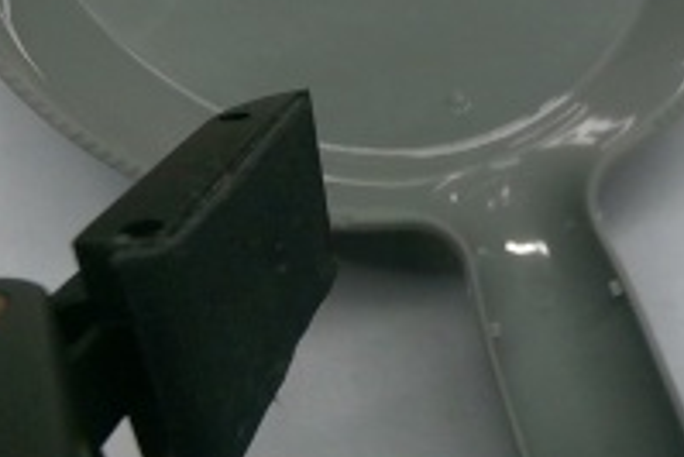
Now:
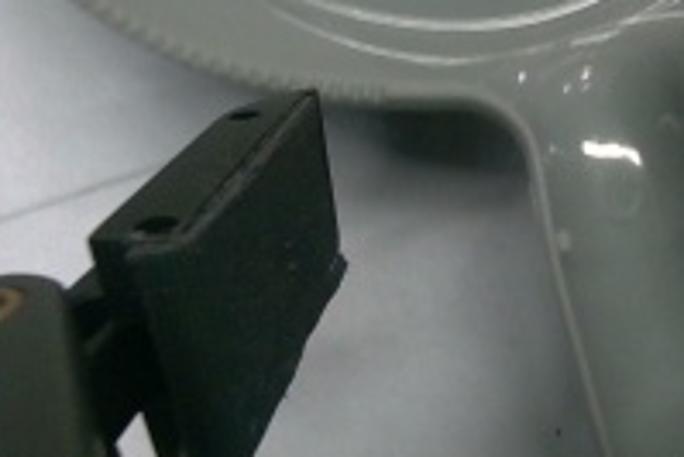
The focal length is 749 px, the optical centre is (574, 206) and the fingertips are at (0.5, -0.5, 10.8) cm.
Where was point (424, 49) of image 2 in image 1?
[369, 175]
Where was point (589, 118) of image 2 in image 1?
[509, 227]
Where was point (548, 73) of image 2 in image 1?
[474, 192]
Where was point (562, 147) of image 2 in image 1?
[490, 251]
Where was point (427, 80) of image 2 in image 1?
[373, 200]
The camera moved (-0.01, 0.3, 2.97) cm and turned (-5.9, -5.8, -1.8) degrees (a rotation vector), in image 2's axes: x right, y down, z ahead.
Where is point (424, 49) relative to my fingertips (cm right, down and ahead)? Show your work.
Same point in image 1: (369, 175)
Lens distortion: small
Corrected for the turn = (369, 175) rotated by (5.9, 5.8, 1.8) degrees = (449, 93)
Shift in y = 93 - 49 = 44 px
Pixels from centre = 93 - 206 = -113 px
Depth = (focal length · move down - pixels from centre · move ahead) / shift = (749 · 0.3 - (-113) · 2.97) / 44 = (224.7 - (-335.61)) / 44 = 560.31 / 44 = 12.7 cm
Right of the camera = (x - centre x) · depth / focal length = (424 - 574) · 12.7 / 749 = -2.5 cm
Down from the camera = (y - centre y) · depth / focal length = (49 - 206) · 12.7 / 749 = -2.7 cm
Offset = (right, down, depth) - fingertips = (-2.5, -2.7, 12.7) - (0.5, -0.5, 10.8) = (-3.0, -2.2, 1.9) cm
Between the fingers? no
